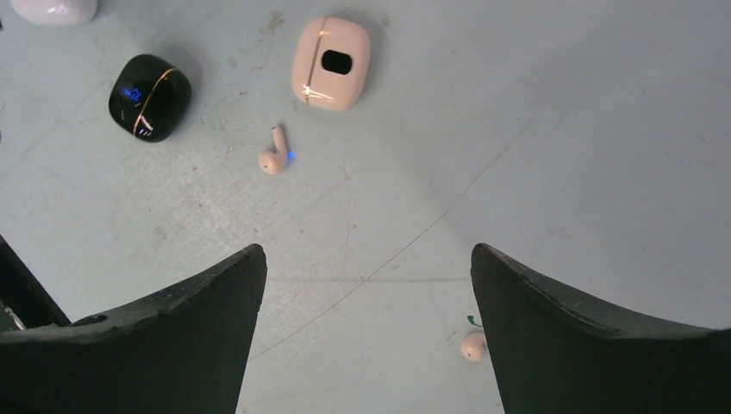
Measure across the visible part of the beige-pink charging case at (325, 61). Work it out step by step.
Actual span ≈ 4.4 cm
Edge pixels: (295, 54), (366, 72)
Span in pixels = √((366 − 295)² + (72 − 54)²) = 73 px
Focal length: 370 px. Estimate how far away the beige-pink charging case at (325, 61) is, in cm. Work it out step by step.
Distance from the camera = focal length × actual span / span in pixels = 370 × 4.4 / 73 = 22.3 cm
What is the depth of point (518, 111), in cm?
23.2
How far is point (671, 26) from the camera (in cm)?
21.7
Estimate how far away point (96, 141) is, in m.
0.264
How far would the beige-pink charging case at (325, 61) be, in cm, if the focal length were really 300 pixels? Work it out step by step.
Distance from the camera = focal length × actual span / span in pixels = 300 × 4.4 / 73 = 18.1 cm
